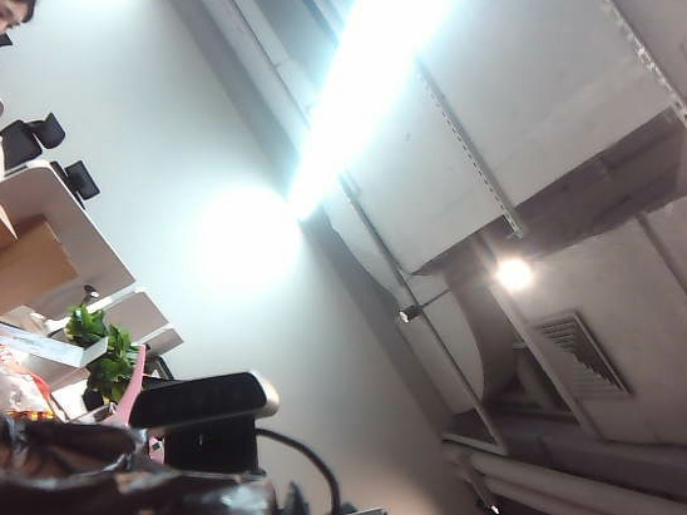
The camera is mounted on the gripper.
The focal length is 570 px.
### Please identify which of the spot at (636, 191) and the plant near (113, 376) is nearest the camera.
plant near (113, 376)

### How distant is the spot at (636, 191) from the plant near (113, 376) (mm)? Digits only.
2692

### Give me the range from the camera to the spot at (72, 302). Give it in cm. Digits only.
191.5

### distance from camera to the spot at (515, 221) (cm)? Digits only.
282.7

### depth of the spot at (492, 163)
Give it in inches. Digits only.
110.7

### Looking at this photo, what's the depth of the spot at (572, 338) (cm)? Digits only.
363.2

